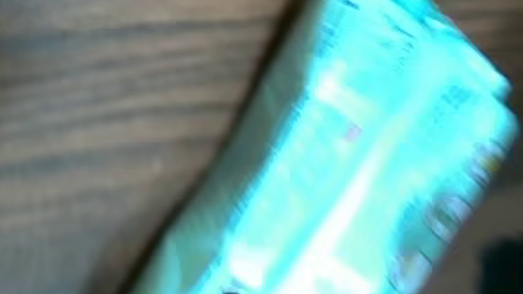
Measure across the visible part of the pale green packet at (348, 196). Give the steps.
Actual size ≈ 6.9 cm
Edges: (237, 131), (441, 251)
Apparent size = √((441 − 237)² + (251 − 131)²) = 237 px
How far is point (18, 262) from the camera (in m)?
0.14
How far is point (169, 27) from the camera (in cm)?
14.9
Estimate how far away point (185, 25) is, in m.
0.15
